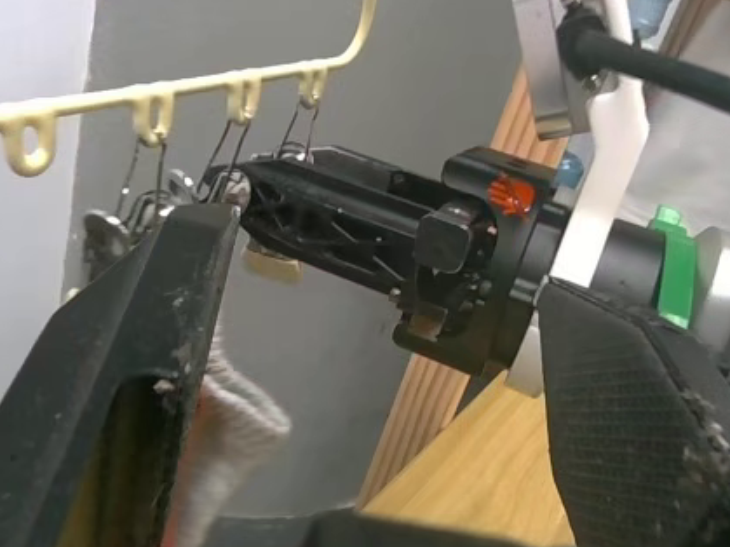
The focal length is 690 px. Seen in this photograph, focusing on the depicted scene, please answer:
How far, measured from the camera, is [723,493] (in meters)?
0.062

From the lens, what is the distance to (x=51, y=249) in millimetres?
871

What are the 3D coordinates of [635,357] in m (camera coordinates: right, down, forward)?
(0.030, 0.009, 0.077)

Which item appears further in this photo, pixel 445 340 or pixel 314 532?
pixel 445 340

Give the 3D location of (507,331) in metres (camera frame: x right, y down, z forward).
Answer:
(0.035, 0.014, 0.168)

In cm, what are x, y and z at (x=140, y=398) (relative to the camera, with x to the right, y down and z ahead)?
(-2.1, 1.1, 6.3)

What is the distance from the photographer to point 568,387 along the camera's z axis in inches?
3.59

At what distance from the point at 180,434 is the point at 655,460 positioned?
4.8 centimetres

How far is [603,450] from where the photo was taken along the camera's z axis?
8.0cm

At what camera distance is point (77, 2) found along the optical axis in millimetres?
780

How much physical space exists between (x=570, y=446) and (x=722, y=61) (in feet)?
1.886

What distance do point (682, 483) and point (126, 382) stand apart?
2.10 inches

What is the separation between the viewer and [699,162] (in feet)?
1.903

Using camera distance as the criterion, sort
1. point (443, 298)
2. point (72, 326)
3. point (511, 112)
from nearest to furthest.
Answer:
point (72, 326) < point (443, 298) < point (511, 112)

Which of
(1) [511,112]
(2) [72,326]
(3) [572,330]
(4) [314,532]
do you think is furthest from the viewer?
(1) [511,112]

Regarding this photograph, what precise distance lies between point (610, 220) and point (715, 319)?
0.123ft

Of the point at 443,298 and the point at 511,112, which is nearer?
the point at 443,298

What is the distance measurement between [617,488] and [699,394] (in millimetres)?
15

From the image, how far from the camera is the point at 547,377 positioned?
0.326 feet

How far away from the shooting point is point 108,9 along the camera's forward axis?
0.803 metres

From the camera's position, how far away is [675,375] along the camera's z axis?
0.071 meters
